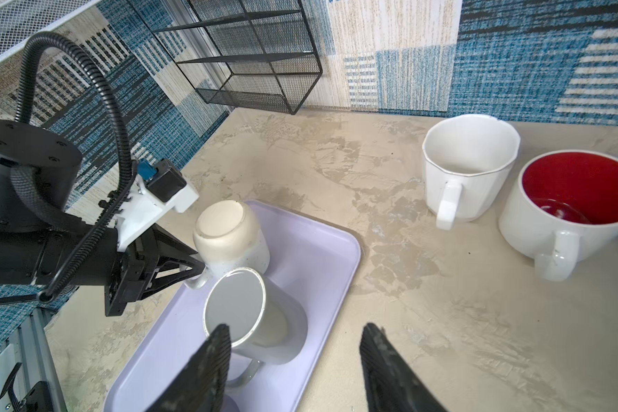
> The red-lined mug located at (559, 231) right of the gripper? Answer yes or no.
Yes
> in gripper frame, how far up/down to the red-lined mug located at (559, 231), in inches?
Move the gripper 1.0 inches down.
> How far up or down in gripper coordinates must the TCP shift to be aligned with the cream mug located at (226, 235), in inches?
Shift 2.6 inches down.
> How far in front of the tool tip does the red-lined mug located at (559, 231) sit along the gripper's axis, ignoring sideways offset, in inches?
I'd say 4.5 inches.
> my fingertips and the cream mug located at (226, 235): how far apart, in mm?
202 millimeters away.
